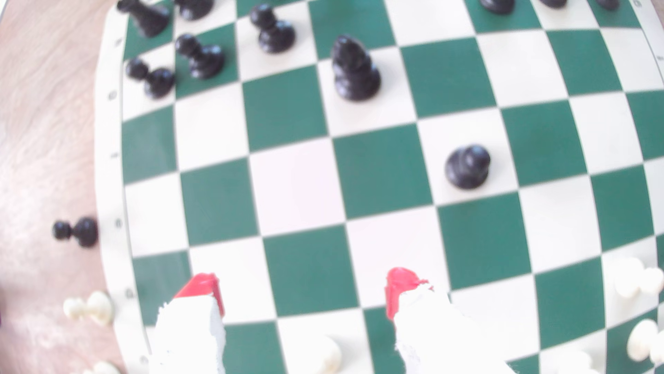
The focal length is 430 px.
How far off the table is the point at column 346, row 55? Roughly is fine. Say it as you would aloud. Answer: Three centimetres
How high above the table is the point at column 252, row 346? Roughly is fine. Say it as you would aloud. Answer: Zero centimetres
